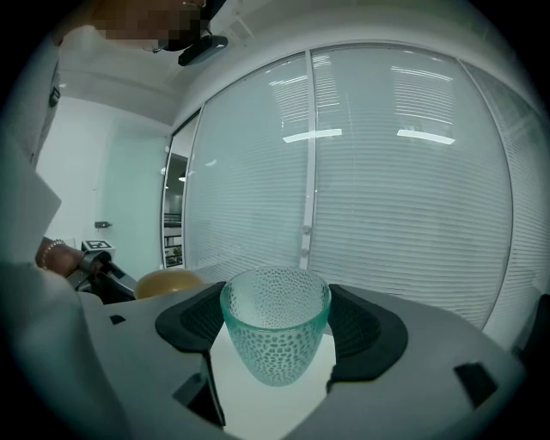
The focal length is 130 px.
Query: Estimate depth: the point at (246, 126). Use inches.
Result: Looks like 28.5 in.
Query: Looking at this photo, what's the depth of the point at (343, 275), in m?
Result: 0.467 m from the camera.
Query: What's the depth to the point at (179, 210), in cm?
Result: 287.5 cm from the camera.
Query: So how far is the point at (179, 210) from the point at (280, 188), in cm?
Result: Around 336.3 cm, point to point.
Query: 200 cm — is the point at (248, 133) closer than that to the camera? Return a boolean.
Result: true
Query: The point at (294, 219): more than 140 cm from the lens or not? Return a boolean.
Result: false
